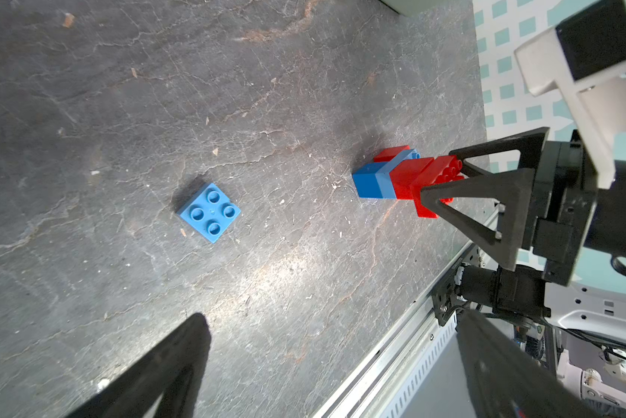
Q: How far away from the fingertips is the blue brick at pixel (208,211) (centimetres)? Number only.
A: 13.6
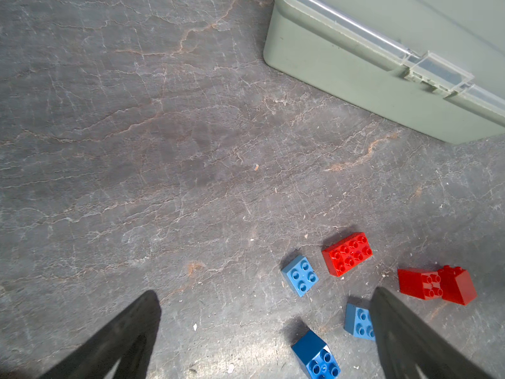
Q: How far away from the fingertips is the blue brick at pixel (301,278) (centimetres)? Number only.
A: 17.7
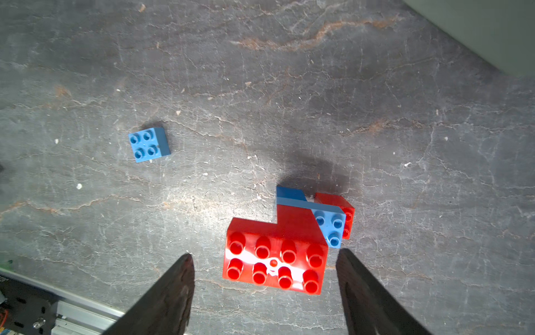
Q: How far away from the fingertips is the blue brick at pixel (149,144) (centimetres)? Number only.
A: 18.8
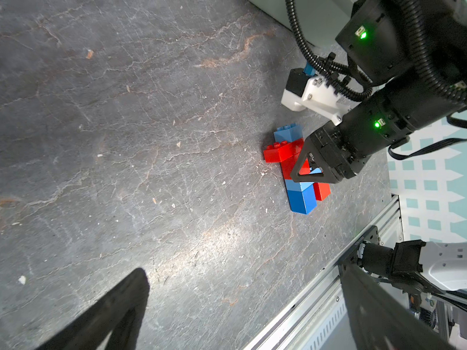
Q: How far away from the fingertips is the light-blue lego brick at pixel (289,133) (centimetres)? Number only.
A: 23.7
